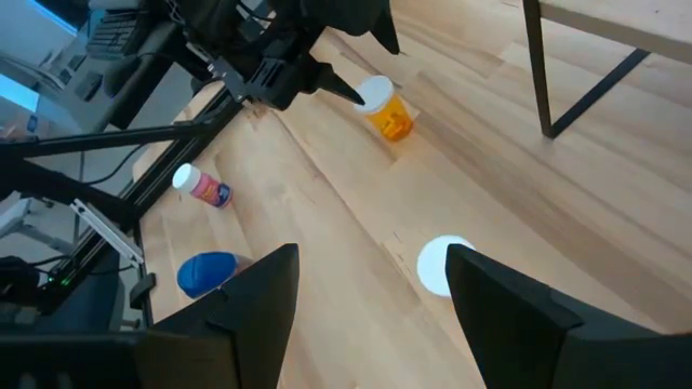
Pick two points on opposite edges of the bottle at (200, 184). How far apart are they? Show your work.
True size ≈ 8.4 cm
Edge pixels: (175, 172), (229, 199)
Apparent size = √((229 - 175)² + (199 - 172)²) = 60 px
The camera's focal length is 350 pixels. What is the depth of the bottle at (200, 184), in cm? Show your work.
Distance = focal length · true size / apparent size = 350 · 8.4 / 60 = 49.0 cm
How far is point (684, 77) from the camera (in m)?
0.279
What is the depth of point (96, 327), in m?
1.237
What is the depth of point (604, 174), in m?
0.280
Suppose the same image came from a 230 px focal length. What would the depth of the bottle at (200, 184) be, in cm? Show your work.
Distance = focal length · true size / apparent size = 230 · 8.4 / 60 = 32.2 cm
